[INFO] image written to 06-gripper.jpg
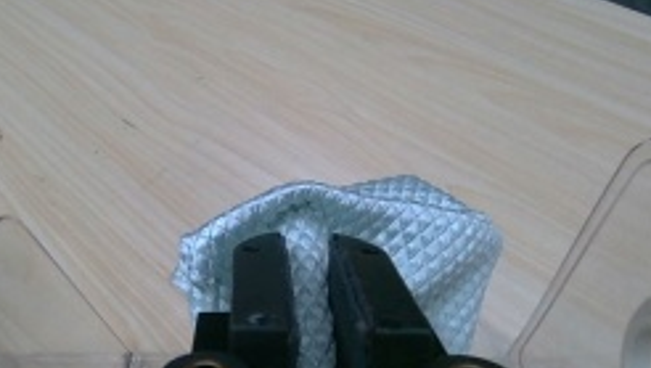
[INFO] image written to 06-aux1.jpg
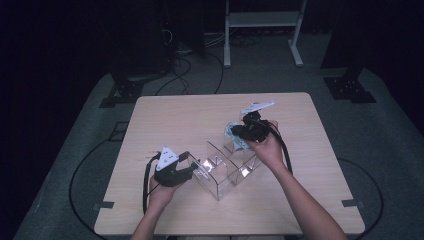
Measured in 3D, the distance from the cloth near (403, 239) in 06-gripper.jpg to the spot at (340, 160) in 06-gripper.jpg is 19.7 cm.
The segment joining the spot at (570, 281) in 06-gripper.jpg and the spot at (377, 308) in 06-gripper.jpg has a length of 21.9 cm.
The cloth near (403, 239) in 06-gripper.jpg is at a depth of 11.8 cm.
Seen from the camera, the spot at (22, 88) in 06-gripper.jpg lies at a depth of 35.2 cm.
